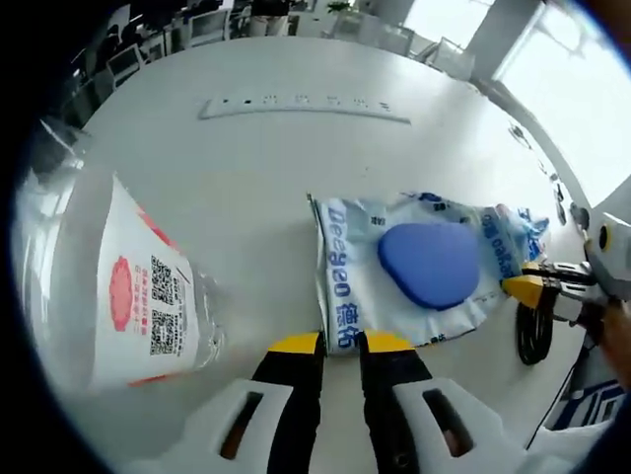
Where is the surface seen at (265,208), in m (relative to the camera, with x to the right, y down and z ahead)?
(-0.054, -0.027, 0.152)

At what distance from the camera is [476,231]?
185 mm

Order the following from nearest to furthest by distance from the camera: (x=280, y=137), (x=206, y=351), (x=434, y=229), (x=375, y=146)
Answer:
(x=206, y=351) → (x=434, y=229) → (x=280, y=137) → (x=375, y=146)

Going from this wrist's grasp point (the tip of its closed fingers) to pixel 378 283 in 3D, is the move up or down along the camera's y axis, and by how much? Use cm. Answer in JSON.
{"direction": "up", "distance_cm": 2.3}

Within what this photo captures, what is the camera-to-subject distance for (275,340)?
11.7 centimetres

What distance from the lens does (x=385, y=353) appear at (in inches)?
3.32

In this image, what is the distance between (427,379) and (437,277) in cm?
9.9

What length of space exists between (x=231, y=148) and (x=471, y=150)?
370mm

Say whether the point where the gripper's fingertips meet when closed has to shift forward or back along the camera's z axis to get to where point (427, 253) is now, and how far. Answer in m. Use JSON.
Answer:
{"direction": "forward", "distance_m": 0.030}

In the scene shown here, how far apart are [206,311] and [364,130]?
0.24 metres

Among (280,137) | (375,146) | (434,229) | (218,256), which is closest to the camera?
(218,256)

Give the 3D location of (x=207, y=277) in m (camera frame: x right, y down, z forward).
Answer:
(-0.087, 0.023, 0.122)

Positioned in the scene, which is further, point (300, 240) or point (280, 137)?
point (280, 137)

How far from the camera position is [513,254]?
0.16m

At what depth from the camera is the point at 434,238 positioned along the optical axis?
0.535ft

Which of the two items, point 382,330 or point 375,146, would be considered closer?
point 382,330

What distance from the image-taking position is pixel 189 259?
0.12 meters

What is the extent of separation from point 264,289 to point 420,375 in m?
0.10

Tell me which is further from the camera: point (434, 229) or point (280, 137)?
point (280, 137)

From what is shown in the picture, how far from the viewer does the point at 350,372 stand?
118 mm

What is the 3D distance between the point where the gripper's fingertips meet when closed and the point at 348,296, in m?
0.02

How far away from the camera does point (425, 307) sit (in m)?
0.14

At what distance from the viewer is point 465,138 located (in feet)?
1.00

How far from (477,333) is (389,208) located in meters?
0.14

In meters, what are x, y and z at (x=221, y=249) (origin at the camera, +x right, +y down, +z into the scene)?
(-0.081, 0.004, 0.132)

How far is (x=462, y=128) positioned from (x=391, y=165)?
0.28 meters

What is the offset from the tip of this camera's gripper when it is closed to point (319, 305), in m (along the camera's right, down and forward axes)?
(-0.008, -0.010, 0.008)
